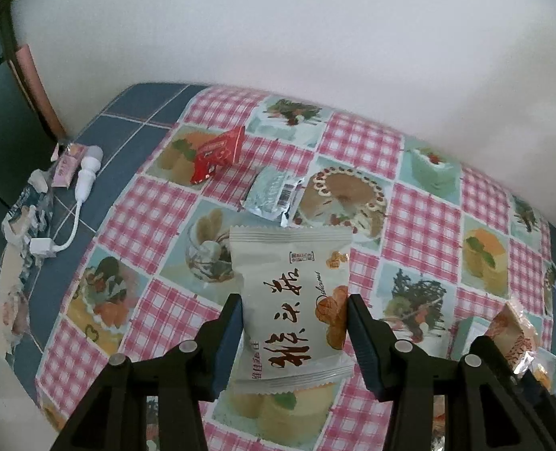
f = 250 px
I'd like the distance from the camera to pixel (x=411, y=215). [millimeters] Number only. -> 300
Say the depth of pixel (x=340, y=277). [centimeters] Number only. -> 11.5
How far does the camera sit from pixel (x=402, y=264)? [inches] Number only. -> 10.6
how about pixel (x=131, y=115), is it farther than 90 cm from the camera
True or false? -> False.
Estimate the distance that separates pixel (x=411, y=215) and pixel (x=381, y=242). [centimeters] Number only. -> 6.7
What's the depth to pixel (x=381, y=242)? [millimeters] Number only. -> 282
